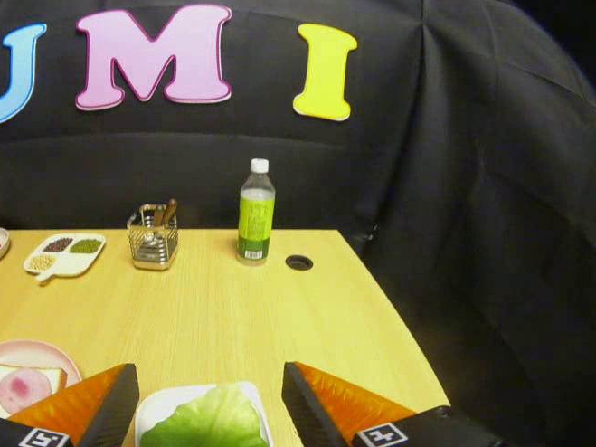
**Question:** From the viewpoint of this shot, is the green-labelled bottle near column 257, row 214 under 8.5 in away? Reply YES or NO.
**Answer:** NO

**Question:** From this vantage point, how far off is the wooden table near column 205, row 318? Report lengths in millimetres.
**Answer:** 403 mm

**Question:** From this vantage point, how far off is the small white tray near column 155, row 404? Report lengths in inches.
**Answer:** 9.3 in

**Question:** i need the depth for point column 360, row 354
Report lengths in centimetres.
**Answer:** 38.0 cm

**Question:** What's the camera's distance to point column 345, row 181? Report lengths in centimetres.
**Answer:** 85.7 cm

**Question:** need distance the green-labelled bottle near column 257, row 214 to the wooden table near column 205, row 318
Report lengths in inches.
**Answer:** 8.8 in

